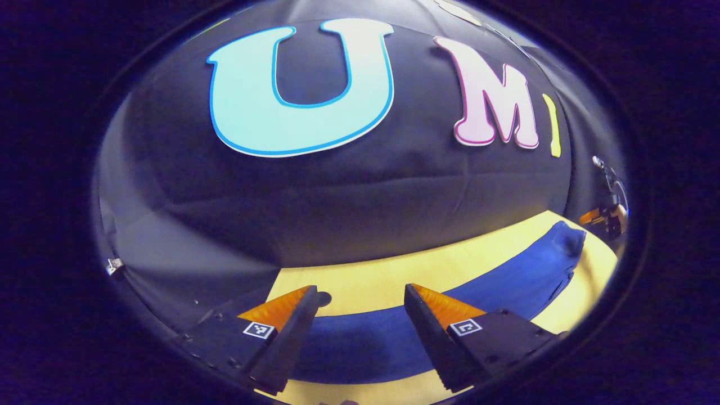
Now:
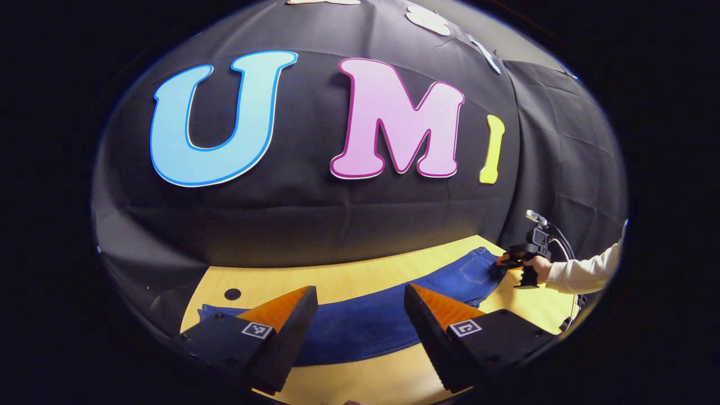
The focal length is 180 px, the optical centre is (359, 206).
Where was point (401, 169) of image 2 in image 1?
[506, 138]
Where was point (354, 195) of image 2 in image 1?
[472, 163]
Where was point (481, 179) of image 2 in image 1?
[552, 152]
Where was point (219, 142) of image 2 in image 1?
[328, 97]
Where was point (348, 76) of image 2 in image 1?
[445, 50]
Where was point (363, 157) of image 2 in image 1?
[479, 124]
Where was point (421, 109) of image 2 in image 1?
[506, 85]
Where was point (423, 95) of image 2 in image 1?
[503, 73]
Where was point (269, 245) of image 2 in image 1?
[377, 228]
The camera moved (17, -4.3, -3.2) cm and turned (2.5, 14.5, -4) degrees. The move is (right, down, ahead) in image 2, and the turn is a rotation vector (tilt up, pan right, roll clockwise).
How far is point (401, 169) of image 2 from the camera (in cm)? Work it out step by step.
Same point in image 1: (506, 138)
Lens distortion: too large to triangulate
Depth ≈ 41.4 cm
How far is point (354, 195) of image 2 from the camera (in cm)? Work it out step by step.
Same point in image 1: (472, 163)
Lens distortion: too large to triangulate
Depth ≈ 40.7 cm
